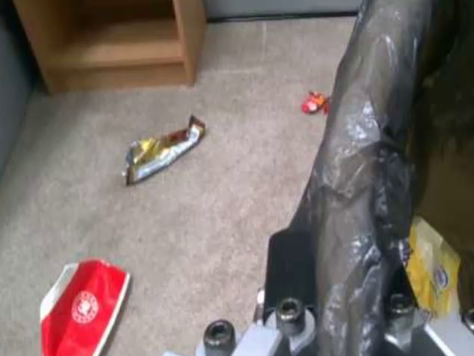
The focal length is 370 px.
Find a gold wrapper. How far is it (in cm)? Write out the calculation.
Pixel: (149, 155)
Endpoints: (126, 166), (205, 127)
Span in pixels = sqrt((205 - 126)^2 + (166 - 127)^2) = 88 px
Physical span: about 18.3 cm
Distance from the camera = focal length * physical span / span in pixels = 370 * 18.3 / 88 = 76.9 cm
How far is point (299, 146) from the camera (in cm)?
82.4
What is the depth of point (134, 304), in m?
0.59
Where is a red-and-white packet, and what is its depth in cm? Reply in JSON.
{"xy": [80, 309], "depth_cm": 54.2}
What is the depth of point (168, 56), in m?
0.96
